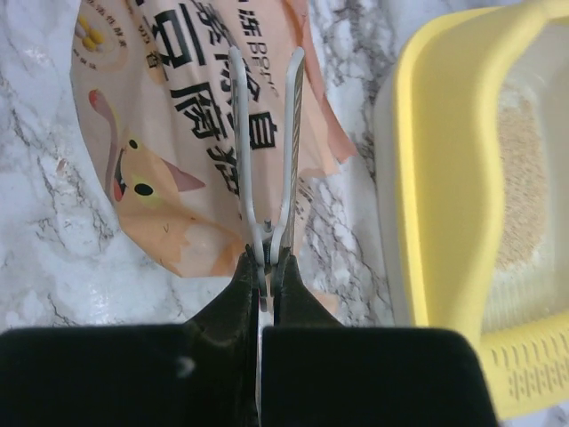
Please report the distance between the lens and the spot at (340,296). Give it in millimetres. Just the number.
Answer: 358
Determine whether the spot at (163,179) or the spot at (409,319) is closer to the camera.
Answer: spot at (163,179)
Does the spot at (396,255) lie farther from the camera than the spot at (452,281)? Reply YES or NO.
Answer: YES
